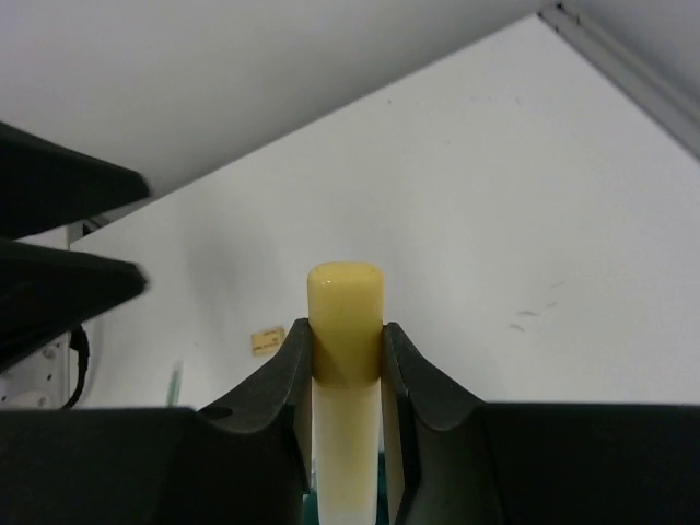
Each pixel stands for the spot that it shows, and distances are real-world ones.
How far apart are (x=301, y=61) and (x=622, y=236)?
0.459m

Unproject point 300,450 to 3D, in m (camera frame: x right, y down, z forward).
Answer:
(-0.013, 0.040, 0.093)

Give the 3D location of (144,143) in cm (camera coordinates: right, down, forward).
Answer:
(-30.7, -17.9, 61.5)

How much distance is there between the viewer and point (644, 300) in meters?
0.367

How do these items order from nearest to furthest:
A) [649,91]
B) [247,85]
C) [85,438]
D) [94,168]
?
1. [85,438]
2. [94,168]
3. [649,91]
4. [247,85]

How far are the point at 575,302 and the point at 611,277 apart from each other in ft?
0.132

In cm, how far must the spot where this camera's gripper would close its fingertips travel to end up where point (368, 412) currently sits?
3.0

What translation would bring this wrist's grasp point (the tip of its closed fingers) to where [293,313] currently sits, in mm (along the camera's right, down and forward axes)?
(-64, 26, 299)

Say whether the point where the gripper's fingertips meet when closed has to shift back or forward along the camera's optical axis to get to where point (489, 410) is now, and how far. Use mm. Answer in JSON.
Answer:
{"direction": "back", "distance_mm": 108}

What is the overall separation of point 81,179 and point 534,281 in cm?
35.9

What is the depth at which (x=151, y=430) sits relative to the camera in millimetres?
34

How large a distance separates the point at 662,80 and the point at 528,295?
30.4cm

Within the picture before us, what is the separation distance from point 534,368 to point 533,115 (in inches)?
11.25

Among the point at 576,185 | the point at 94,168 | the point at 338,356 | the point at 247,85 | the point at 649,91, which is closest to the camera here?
the point at 338,356

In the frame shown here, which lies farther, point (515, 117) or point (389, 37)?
point (389, 37)

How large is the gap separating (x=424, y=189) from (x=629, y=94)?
9.69 inches

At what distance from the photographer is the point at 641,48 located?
1.647ft

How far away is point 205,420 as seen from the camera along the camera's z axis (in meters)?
0.040

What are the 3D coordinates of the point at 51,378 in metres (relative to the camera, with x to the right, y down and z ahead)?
(-0.343, 0.125, 0.477)

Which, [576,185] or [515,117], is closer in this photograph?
[576,185]

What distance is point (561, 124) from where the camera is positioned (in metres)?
0.467

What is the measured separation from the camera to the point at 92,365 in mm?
486

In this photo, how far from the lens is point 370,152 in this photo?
1.699 feet

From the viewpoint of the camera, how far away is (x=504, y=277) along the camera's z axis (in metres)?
0.408

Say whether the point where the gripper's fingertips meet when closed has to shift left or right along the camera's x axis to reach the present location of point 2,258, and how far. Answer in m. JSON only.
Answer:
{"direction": "left", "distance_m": 0.112}

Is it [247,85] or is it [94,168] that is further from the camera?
[247,85]

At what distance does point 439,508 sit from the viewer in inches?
2.42
